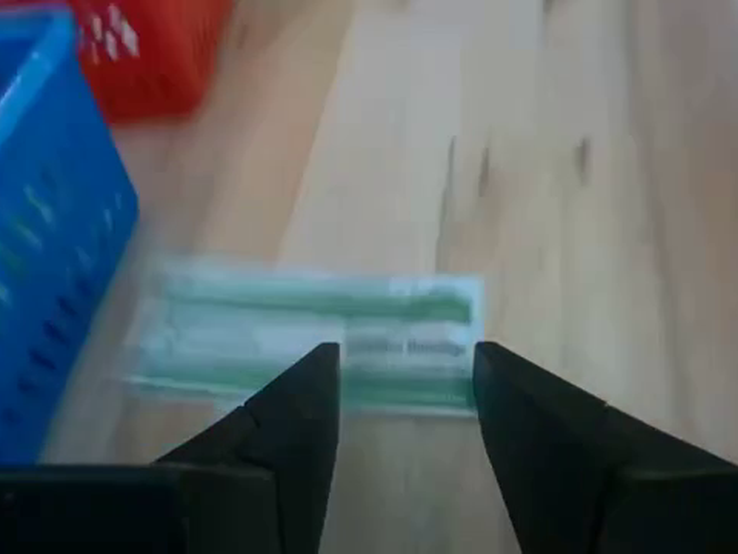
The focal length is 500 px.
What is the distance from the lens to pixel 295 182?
0.514ft

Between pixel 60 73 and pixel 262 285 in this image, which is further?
pixel 262 285

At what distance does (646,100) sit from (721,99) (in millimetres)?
20

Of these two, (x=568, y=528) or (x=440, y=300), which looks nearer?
(x=568, y=528)

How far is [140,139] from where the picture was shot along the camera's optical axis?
0.596ft

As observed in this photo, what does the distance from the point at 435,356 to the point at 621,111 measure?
0.10 m

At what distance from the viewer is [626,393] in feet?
0.35

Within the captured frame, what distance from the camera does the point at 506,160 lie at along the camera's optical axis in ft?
0.48

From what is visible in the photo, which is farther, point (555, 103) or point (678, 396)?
point (555, 103)

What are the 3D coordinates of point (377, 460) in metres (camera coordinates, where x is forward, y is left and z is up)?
(0.109, -0.002, -0.040)

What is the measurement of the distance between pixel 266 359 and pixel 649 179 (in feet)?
0.37

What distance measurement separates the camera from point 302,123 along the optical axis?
0.17 metres

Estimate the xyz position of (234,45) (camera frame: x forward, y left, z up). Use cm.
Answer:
(20.2, 5.5, 9.4)

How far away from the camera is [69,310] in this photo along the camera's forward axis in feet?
0.42

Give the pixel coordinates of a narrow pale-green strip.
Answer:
(308, 334)

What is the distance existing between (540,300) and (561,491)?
6.0 centimetres

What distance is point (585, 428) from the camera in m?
0.07

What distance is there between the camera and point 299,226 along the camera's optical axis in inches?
5.79
